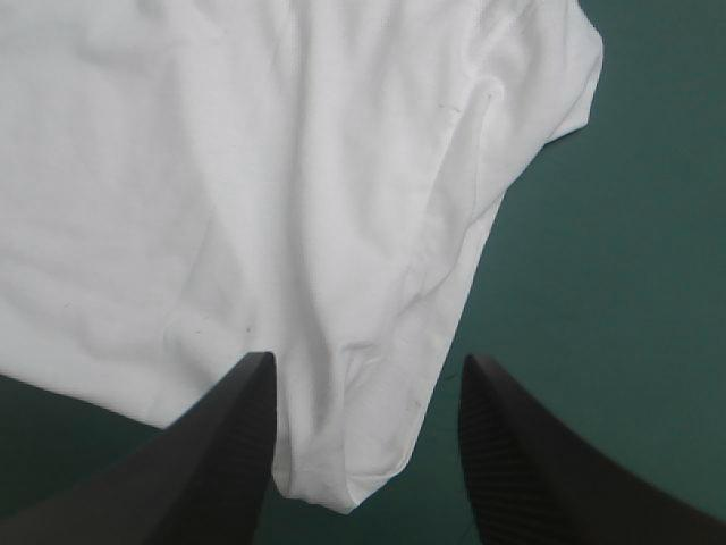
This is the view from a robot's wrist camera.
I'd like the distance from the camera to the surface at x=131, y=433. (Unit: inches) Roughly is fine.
Looks like 11in.

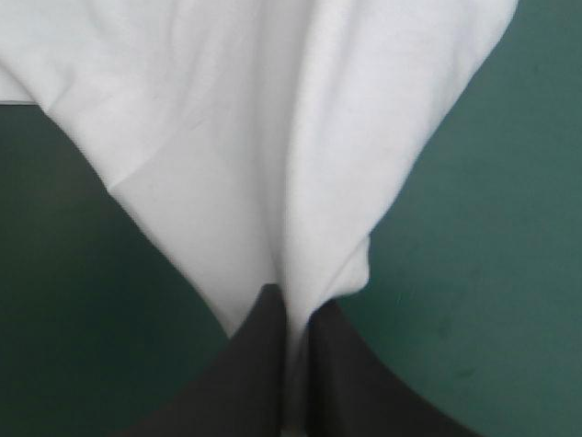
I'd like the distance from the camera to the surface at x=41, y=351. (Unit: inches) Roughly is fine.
Looks like 9in.

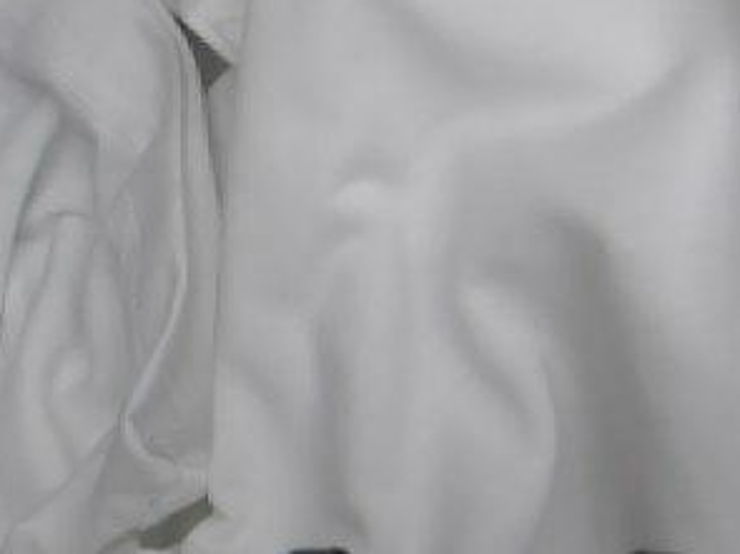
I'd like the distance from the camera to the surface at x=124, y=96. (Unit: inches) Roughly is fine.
Looks like 9in.

